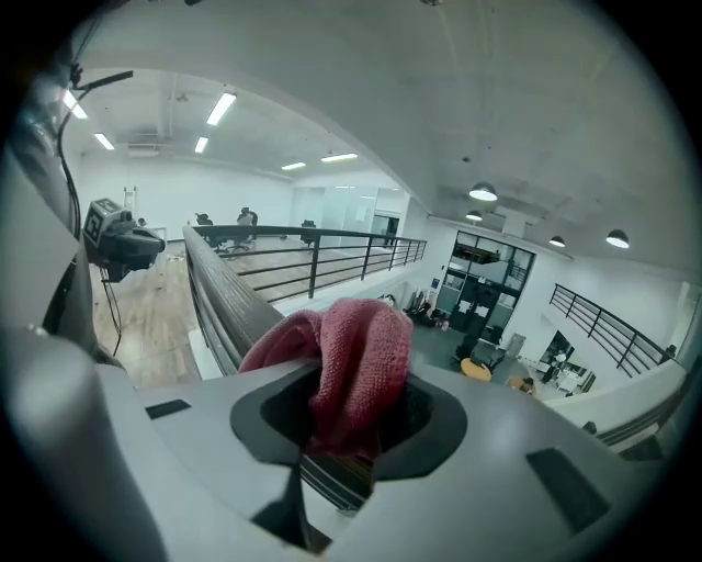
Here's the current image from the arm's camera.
How much more distant than pixel (358, 284) is pixel (359, 171)? Roughly is fine. Spell it out. -> seven feet
i need the depth for pixel (258, 148)
Roughly is fine. Spell it out. -> fifteen feet
i need the depth for pixel (349, 135)
Roughly is fine. Spell it out. -> five feet
Is pixel (491, 294) nearer to the point the photo was taken from than pixel (333, 232)? (yes/no) -> no
What's the camera's distance to pixel (328, 143)? Roughly is fine. Spell it out. -> fourteen feet
For the log: distance between pixel (358, 284) and pixel (258, 148)? Roughly is fine. Spell it out. -> twenty-one feet
Q: distance between pixel (359, 171) and pixel (333, 232)? Roughly is fine. Spell it out. -> fourteen feet
